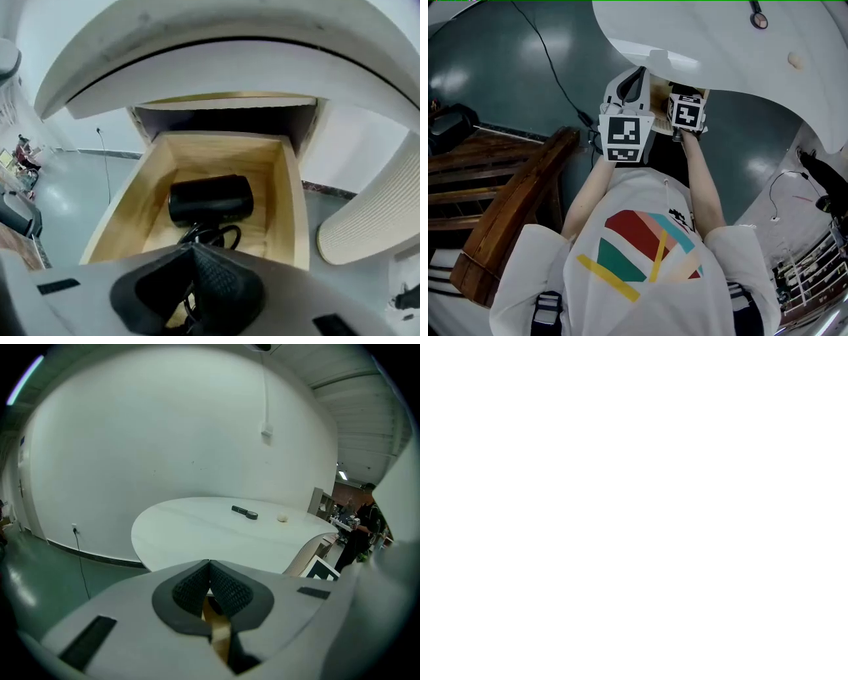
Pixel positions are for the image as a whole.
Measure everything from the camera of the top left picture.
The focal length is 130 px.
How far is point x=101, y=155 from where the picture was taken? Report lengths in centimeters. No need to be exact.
around 129 cm
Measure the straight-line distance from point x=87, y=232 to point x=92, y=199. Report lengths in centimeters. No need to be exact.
around 35 cm
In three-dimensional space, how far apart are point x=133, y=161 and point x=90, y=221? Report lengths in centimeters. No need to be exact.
around 70 cm
